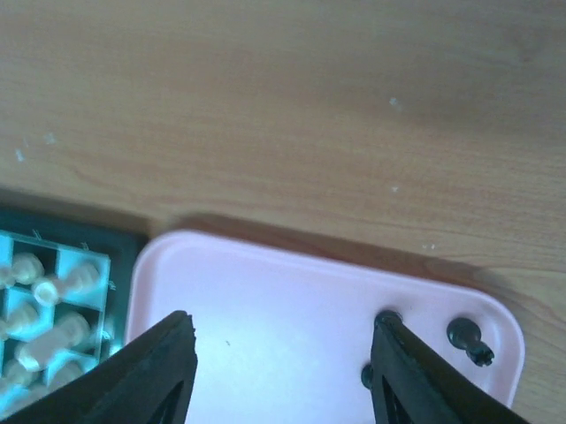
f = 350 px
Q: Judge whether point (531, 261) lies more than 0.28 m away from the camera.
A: no
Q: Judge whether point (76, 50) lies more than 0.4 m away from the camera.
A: no
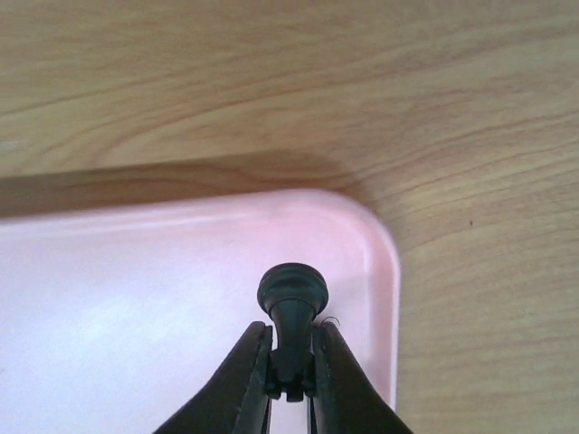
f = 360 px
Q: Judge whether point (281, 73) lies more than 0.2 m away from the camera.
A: no
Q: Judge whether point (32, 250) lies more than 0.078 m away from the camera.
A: yes
